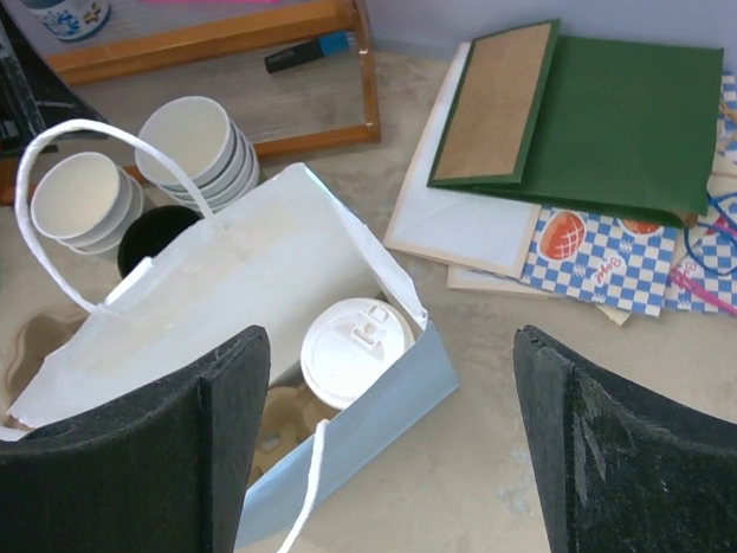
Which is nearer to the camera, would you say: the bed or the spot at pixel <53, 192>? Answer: No bed in this image
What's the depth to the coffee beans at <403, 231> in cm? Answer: No coffee beans in this image
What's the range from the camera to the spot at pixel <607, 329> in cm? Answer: Approx. 47.7 centimetres
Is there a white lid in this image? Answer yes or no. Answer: Yes
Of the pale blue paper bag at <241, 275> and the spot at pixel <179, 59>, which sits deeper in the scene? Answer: The spot at pixel <179, 59>
